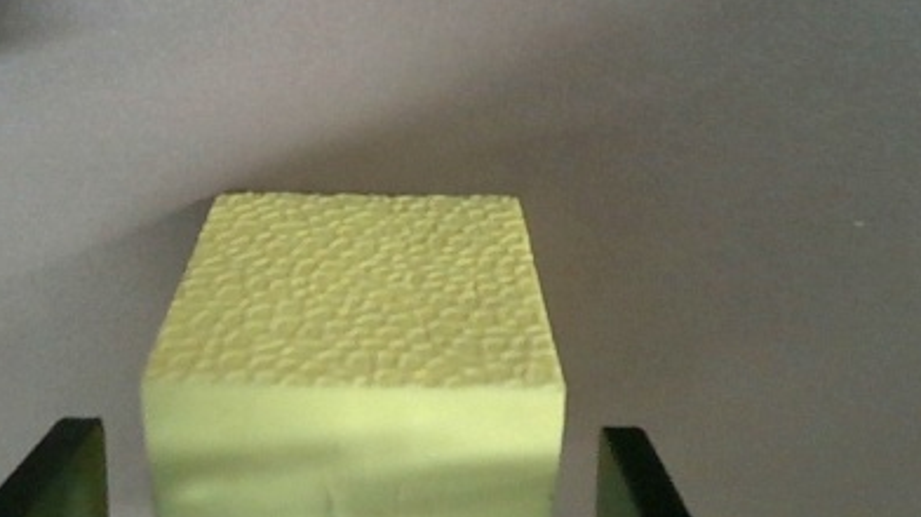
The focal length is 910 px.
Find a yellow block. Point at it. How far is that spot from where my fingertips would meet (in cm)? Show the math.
Where the fingertips would meet: pixel (352, 479), depth ≈ 16.4 cm
Yellow block: pixel (353, 468), depth ≈ 13.1 cm
Ahead = object depth - fingertip depth = 13.1 - 16.4 = -3.3 cm
Right of the fingertips ≈ 0.2 cm
Down from the fingertips ≈ -1.4 cm
Distance = √(ahead² + right² + down²) = √((-3.3)² + 0.2² + (-1.4)²) = 3.6 cm
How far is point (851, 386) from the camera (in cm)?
19.9
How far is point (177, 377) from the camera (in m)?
0.128
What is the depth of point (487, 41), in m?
0.167
